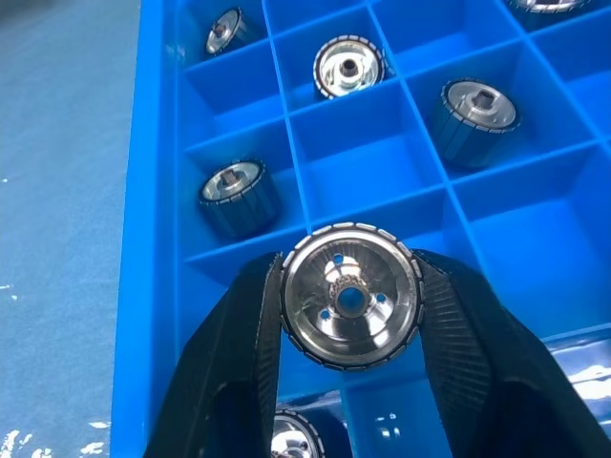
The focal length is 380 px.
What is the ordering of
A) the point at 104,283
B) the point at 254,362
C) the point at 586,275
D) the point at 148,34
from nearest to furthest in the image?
the point at 254,362, the point at 586,275, the point at 148,34, the point at 104,283

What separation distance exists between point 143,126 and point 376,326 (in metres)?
0.116

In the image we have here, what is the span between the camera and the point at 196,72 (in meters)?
0.181

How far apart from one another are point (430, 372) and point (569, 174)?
9.4cm

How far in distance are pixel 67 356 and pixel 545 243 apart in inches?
9.23

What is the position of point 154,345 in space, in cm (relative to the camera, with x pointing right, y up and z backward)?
(-4.2, -3.1, -10.2)

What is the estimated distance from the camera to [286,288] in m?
0.099

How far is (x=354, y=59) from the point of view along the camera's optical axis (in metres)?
0.170

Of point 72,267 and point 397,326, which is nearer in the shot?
point 397,326

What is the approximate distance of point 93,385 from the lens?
7.34 inches

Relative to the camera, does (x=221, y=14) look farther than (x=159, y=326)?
Yes

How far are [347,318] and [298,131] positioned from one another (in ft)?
0.313

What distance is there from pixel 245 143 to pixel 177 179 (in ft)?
0.113

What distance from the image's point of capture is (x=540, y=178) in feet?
0.432

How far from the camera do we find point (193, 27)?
0.206 meters

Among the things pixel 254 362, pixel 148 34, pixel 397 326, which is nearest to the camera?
pixel 254 362

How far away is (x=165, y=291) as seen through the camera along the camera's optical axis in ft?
0.375

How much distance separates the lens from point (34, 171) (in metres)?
0.281

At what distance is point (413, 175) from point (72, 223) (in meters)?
0.217

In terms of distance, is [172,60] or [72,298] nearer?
[172,60]

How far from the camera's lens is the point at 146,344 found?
0.331ft

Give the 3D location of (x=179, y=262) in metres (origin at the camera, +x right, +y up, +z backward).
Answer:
(-0.043, -0.011, -0.126)

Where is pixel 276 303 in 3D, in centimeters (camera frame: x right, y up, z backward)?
(-0.8, -1.8, -9.3)
